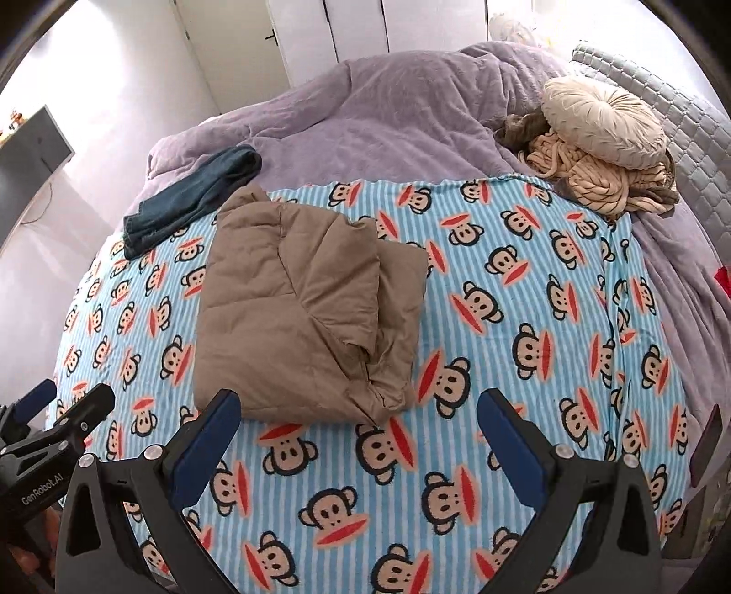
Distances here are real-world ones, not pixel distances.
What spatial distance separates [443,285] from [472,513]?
0.323 metres

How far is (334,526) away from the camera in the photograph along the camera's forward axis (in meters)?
0.260

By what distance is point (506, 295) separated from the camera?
1.280 feet

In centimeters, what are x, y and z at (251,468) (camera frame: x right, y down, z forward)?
(-13.8, 20.3, 30.6)

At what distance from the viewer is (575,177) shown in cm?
43.8

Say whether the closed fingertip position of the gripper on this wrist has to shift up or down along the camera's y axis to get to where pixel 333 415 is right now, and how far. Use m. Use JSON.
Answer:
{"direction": "down", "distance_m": 0.066}

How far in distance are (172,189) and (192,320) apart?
1.206 feet

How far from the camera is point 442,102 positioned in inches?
22.36

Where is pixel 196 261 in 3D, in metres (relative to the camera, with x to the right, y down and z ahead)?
(-0.305, -0.096, 0.463)

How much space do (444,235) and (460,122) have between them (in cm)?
37.3

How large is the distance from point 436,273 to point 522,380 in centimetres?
20.9

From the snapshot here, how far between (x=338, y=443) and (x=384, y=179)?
0.508 meters

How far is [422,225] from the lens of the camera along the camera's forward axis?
0.481 m

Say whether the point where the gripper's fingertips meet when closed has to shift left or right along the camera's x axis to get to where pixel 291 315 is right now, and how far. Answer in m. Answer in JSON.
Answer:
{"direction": "left", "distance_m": 0.074}

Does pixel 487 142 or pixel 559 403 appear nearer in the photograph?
pixel 559 403

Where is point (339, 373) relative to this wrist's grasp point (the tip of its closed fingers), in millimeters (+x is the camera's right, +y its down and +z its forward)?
(-21, 28, 163)

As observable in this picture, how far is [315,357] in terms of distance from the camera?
0.288 meters

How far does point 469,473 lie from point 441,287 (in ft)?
0.878

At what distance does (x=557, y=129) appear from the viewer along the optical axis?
0.446 m

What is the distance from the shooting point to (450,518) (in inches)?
9.86

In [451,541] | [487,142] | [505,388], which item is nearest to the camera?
[451,541]

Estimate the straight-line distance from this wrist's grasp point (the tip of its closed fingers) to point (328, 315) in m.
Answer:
0.177

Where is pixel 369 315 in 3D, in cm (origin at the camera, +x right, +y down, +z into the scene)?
(1.3, 0.3, 30.6)

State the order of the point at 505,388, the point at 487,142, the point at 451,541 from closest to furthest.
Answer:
the point at 451,541
the point at 505,388
the point at 487,142

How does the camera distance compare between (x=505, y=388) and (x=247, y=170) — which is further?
(x=247, y=170)

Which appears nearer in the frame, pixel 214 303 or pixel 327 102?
pixel 214 303

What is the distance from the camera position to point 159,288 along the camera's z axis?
0.469m
